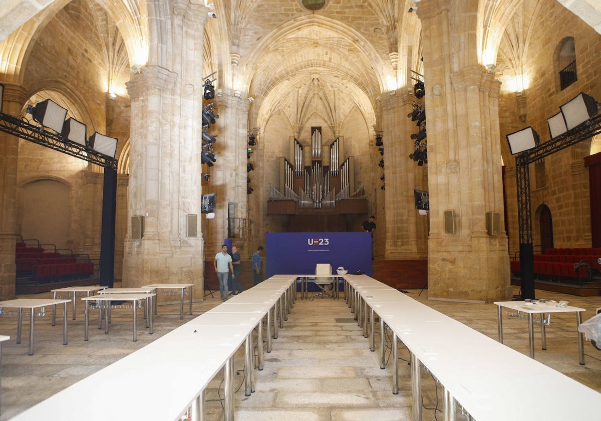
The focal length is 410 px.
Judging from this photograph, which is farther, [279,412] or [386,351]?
[386,351]

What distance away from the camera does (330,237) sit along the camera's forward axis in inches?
464

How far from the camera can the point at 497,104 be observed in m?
9.34

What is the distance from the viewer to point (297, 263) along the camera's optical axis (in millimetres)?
11766

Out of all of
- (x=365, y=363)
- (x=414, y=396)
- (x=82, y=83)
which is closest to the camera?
(x=414, y=396)

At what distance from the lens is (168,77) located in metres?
9.16

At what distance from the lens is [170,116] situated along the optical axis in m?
9.18

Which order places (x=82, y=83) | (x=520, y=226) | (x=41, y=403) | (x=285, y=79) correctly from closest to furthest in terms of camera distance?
1. (x=41, y=403)
2. (x=520, y=226)
3. (x=82, y=83)
4. (x=285, y=79)

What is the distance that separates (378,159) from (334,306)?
14.4m

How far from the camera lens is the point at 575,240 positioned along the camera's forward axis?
1289 cm

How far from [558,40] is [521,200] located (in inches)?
321

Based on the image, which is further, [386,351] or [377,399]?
[386,351]

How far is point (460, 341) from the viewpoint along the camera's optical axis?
8.66 ft

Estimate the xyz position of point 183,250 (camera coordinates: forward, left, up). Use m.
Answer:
(8.97, 2.57, -0.87)

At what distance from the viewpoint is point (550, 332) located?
225 inches

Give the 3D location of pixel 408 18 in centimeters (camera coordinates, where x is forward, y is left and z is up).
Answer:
(1452, -383, 682)

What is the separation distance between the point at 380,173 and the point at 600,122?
13.6 m

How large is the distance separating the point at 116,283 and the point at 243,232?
476 cm

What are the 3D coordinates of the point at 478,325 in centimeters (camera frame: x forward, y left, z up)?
(602, -262, -168)

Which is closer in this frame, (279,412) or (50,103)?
(279,412)

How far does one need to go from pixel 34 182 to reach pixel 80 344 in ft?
43.8

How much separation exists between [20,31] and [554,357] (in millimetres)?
13117

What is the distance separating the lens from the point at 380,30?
16.3 meters
